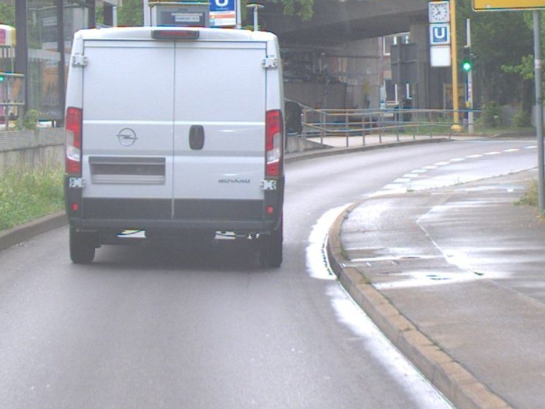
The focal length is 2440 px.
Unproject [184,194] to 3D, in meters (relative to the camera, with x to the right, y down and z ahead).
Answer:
(-0.79, -0.09, 21.77)

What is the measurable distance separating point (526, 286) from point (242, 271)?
4.54 metres

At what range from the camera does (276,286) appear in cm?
2064

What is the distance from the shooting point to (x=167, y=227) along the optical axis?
21.7 metres

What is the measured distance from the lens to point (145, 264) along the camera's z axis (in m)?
23.1

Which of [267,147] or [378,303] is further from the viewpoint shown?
[267,147]

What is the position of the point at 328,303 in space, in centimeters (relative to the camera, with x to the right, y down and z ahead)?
(43, 76, 1907)

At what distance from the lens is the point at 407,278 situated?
19739mm

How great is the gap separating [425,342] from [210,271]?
756 cm

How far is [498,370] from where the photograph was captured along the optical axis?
43.0 feet

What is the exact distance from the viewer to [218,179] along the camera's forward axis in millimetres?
21739

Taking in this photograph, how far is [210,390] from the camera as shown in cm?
1310

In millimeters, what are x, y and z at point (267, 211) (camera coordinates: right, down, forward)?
(-47, 63, 21673)

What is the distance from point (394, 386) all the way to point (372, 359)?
1469 millimetres

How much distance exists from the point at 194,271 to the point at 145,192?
0.97 metres

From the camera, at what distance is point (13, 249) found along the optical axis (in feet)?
78.6

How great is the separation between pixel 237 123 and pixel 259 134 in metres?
0.22

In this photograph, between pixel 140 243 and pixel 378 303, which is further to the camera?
pixel 140 243

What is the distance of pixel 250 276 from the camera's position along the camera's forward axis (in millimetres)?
21903

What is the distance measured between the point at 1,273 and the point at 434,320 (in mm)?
6291
